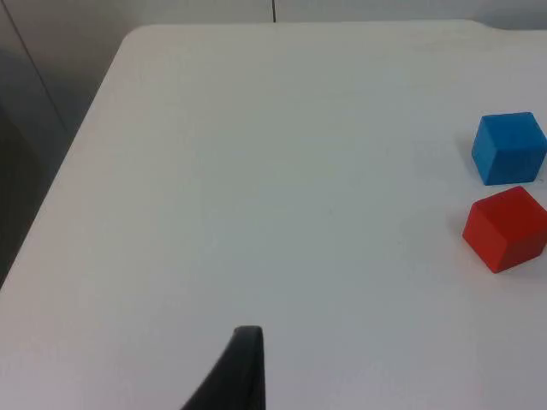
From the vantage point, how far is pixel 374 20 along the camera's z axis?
75.0cm

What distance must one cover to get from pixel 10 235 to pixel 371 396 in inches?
33.68

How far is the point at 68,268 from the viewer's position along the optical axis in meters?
0.49

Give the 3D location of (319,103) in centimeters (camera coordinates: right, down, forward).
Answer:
(5.6, -12.2, 63.8)

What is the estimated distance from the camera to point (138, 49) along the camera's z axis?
0.75 m

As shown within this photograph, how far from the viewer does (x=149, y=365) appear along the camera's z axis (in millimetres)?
424

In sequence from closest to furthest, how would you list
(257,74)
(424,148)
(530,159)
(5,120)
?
(530,159) → (424,148) → (257,74) → (5,120)

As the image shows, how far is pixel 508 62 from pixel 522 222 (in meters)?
0.31

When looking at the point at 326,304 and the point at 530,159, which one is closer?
the point at 326,304

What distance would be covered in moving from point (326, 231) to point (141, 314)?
0.19 m

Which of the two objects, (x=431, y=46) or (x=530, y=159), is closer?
(x=530, y=159)

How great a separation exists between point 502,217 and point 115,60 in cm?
54.4

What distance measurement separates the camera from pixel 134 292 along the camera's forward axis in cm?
47.3

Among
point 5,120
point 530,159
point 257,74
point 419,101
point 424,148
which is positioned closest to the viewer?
point 530,159

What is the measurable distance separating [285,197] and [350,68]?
9.35 inches

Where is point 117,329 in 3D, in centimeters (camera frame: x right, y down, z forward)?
(-13.2, 10.6, 44.8)

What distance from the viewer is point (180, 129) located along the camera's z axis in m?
0.62

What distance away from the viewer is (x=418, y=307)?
0.44 metres

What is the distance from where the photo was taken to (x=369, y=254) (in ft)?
1.59

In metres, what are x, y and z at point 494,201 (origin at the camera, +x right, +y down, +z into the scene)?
(0.190, -0.003, 0.454)

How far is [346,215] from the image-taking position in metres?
0.52

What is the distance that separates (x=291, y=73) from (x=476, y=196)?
0.29 m

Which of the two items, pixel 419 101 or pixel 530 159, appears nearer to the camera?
pixel 530 159
